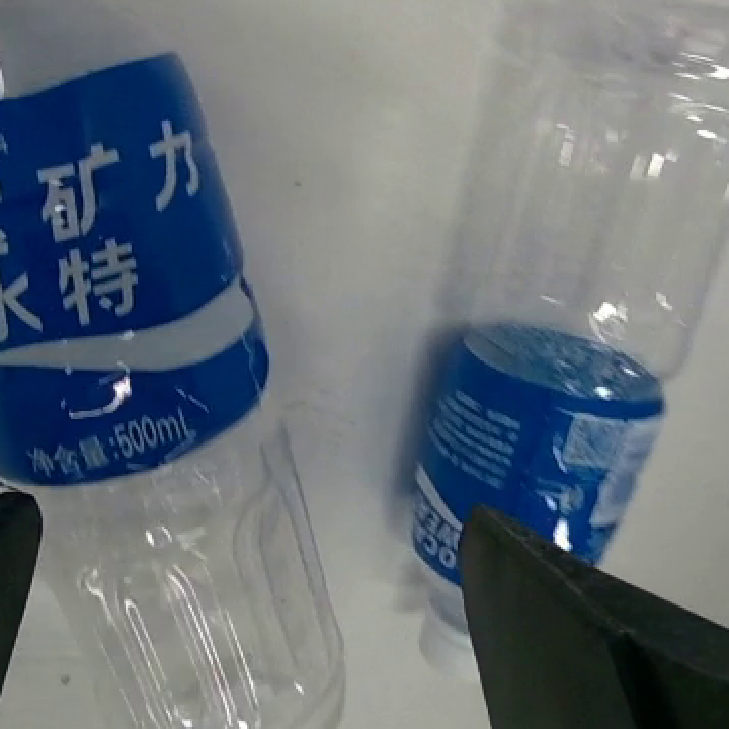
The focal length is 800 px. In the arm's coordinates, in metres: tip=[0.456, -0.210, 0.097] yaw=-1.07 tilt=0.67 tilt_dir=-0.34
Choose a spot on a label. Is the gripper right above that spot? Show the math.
Label: at (59, 223)
Going straight down, the gripper lands at: (109, 383)
Offset right in the picture ≈ -0.025 m
Offset up in the picture ≈ 0.055 m
Picture right, in the arm's axes = (cos(yaw), sin(yaw)) = (cos(-1.07), sin(-1.07)) = (0.480, -0.877)
Picture up, in the arm's axes = (-sin(yaw), cos(yaw)) = (0.877, 0.480)
Move = offset right × picture right + offset up × picture up = -0.025 × (0.480, -0.877) + 0.055 × (0.877, 0.480) = (0.036, 0.048) m
Target = tip + move = (0.456, -0.210) + (0.036, 0.048) = (0.492, -0.162) m
Length of the move = √(0.036² + 0.048²) = 0.060 m
Lined up (within 0.02 m)? 0.060 ≥ 0.02, so no
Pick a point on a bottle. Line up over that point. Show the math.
Bottle: at (37, 158)
Going straight down, the gripper lands at: (109, 383)
Offset right in the picture ≈ -0.026 m
Offset up in the picture ≈ 0.065 m
Picture right, in the arm's axes = (cos(yaw), sin(yaw)) = (cos(-1.07), sin(-1.07)) = (0.480, -0.877)
Picture up, in the arm's axes = (-sin(yaw), cos(yaw)) = (0.877, 0.480)
Move = offset right × picture right + offset up × picture up = -0.026 × (0.480, -0.877) + 0.065 × (0.877, 0.480) = (0.045, 0.054) m
Target = tip + move = (0.456, -0.210) + (0.045, 0.054) = (0.501, -0.156) m
Length of the move = √(0.045² + 0.054²) = 0.070 m
Lined up before the move (within 0.02 m)? 0.070 ≥ 0.02, so no
